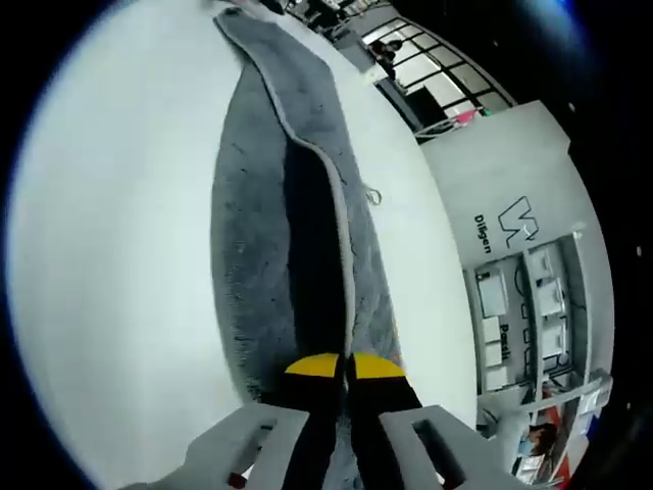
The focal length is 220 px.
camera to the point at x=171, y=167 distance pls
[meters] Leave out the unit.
0.092
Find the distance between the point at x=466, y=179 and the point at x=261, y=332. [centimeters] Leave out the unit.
279.0
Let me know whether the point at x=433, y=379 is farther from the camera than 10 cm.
yes
